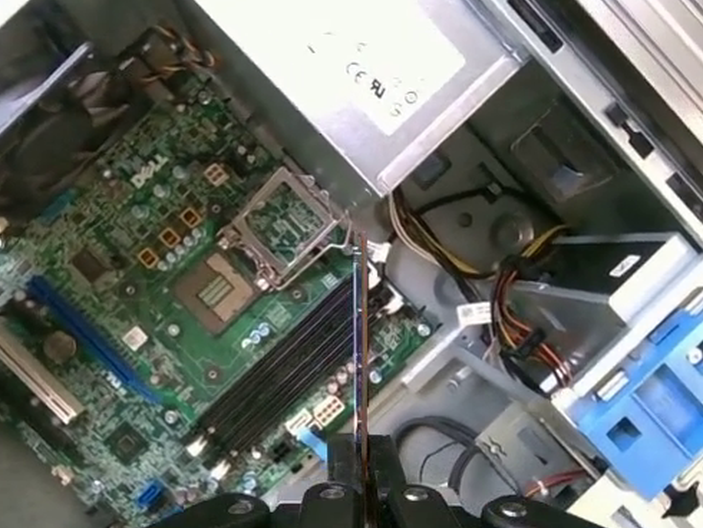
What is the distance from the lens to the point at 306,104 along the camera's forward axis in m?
0.220

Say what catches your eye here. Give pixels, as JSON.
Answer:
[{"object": "ram", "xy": [359, 345]}]

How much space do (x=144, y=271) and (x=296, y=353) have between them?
0.362ft

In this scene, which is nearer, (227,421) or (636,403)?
(636,403)

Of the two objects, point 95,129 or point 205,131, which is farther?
point 205,131

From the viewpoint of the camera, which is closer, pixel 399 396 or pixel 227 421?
pixel 227 421

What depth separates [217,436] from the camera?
35.6 cm

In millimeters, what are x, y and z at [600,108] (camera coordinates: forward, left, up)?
(222, -95, 59)

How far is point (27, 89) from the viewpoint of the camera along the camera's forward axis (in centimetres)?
21.4

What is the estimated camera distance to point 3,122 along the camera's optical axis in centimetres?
21.2

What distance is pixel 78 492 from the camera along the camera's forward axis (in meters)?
0.355

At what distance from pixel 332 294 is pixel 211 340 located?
0.083 meters

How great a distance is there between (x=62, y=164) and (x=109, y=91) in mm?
52

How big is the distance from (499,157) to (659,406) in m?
0.200

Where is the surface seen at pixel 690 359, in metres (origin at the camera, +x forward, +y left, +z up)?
(0.231, -0.135, -0.038)

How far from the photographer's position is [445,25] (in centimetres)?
22.5

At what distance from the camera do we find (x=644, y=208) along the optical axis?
247 mm

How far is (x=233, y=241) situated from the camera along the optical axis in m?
0.355
